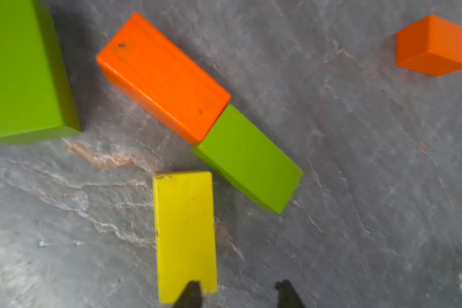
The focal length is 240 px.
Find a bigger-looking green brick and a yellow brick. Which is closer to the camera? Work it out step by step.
Bigger-looking green brick: pixel (4, 54), depth ≈ 9.6 cm
Yellow brick: pixel (185, 234), depth ≈ 12.0 cm
Depths: 9.6 < 12.0
Answer: bigger-looking green brick
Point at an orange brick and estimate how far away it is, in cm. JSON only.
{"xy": [163, 76], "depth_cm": 11.8}
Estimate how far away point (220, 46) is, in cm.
16.0
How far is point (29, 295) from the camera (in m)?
0.12
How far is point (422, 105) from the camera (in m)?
0.23
